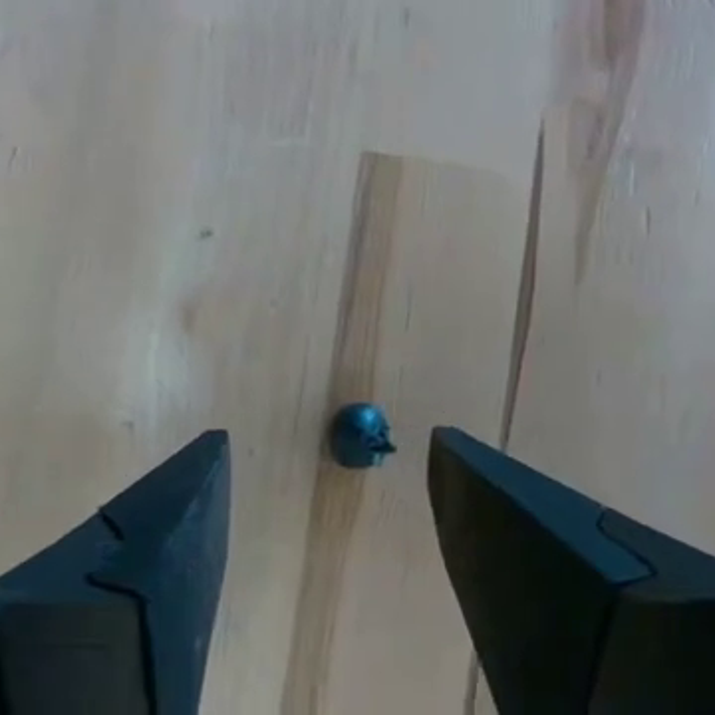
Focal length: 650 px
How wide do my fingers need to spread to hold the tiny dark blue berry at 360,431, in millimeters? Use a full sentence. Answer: The real width of the tiny dark blue berry at 360,431 is roughly 14 mm.
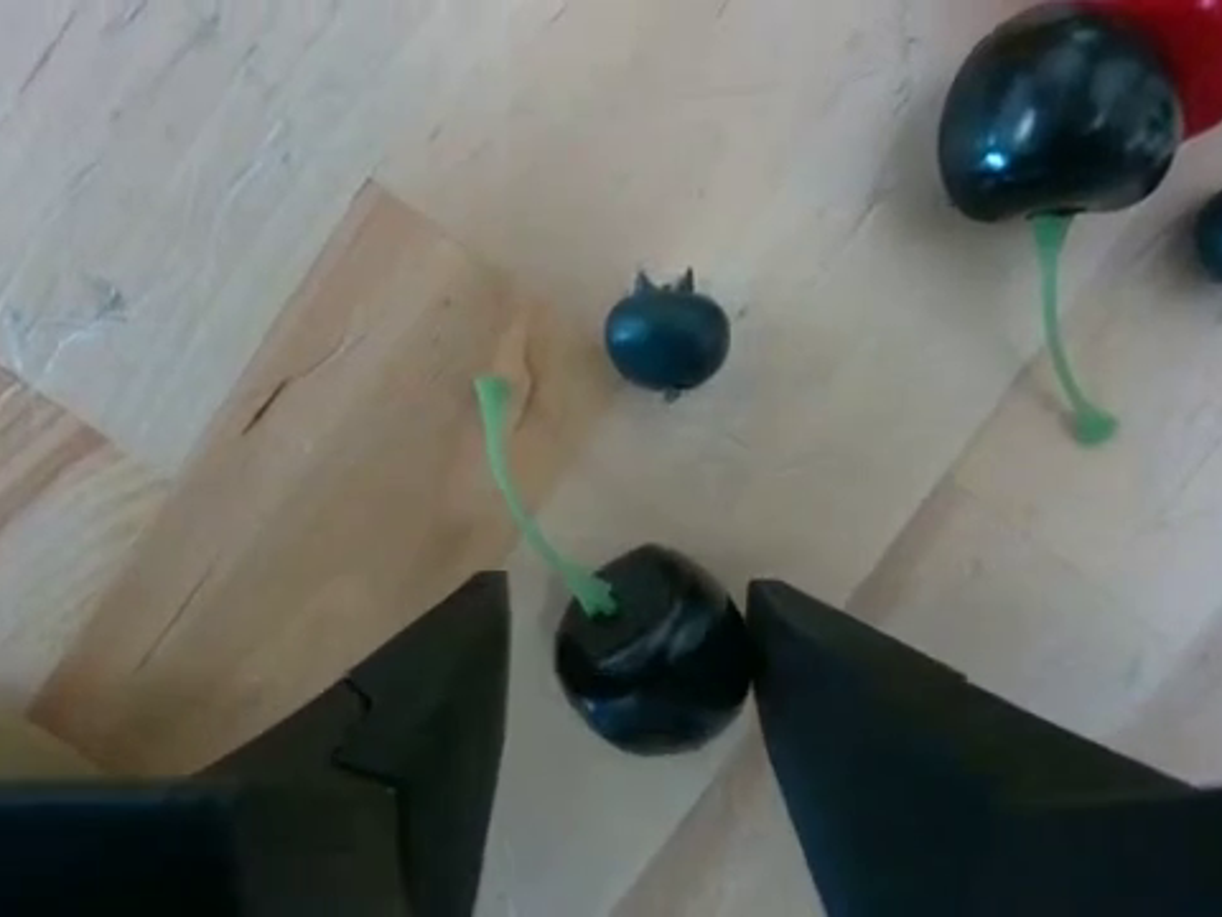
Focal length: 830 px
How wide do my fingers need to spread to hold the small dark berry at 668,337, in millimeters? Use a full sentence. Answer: The real width of the small dark berry at 668,337 is roughly 14 mm.
